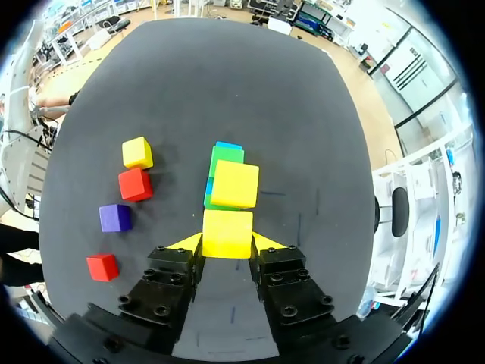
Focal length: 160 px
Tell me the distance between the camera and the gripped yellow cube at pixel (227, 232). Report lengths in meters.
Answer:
0.097
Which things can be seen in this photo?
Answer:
A dark table with red, yellow, purple, green and blue blocks, a black gripper, and white shelving and other room furnishings in the background.
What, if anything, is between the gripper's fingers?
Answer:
A yellow block
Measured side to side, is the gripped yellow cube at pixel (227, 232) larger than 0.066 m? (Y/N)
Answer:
N
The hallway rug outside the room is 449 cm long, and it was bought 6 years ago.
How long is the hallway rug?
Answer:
The hallway rug is 449 cm long.
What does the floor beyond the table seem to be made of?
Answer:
Wood or wood-look flooring
